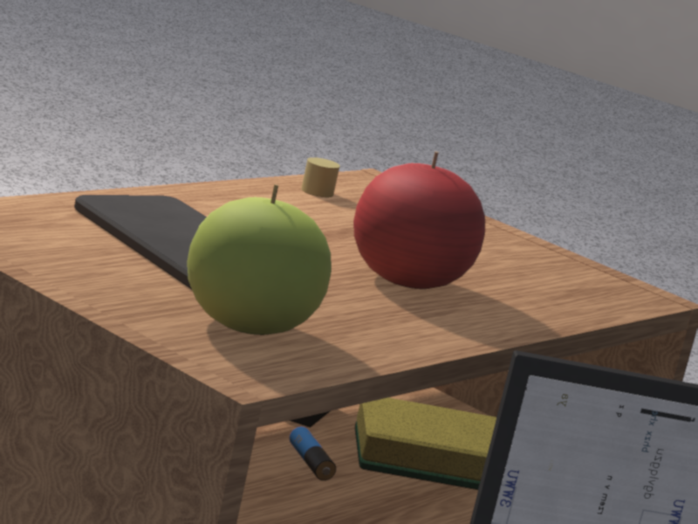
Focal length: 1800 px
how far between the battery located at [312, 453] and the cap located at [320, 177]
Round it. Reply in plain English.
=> It comes to 0.2 metres.
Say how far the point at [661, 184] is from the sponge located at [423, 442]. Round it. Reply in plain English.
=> My estimate is 2.5 metres.
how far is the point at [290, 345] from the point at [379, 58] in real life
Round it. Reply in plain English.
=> Estimated: 3.3 metres.
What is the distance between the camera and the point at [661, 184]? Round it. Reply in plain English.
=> It's 3.5 metres away.
